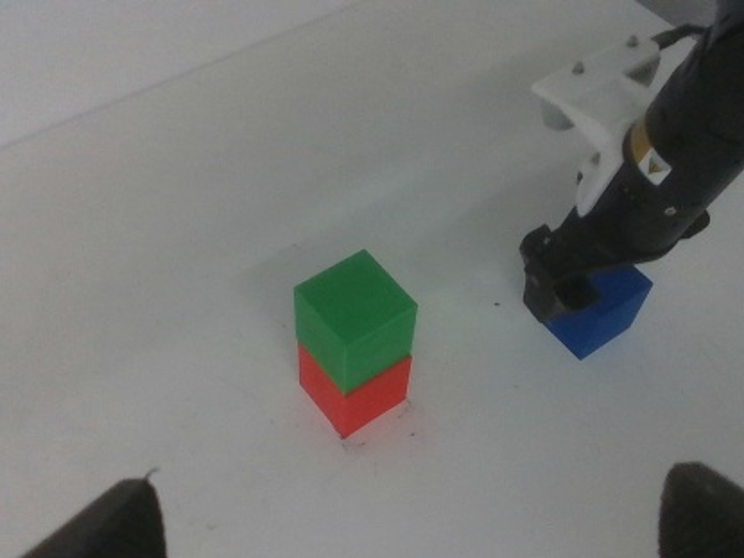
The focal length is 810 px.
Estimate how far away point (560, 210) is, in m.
0.647
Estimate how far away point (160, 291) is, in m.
0.579
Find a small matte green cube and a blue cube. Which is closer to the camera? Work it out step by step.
Small matte green cube: at (355, 311), depth ≈ 44.4 cm
Blue cube: at (587, 329), depth ≈ 53.7 cm
Comparison: 44.4 < 53.7
Closer to the camera: small matte green cube
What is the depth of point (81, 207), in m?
0.624
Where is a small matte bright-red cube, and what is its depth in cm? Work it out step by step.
Pixel: (352, 409)
Edge pixels: (304, 389), (402, 400)
Size in the image = √((402 − 304)² + (400 − 389)²) = 99 px
True size ≈ 6.3 cm
Depth = focal length × true size ÷ size in the image = 810 × 6.3 ÷ 99 = 51.5 cm
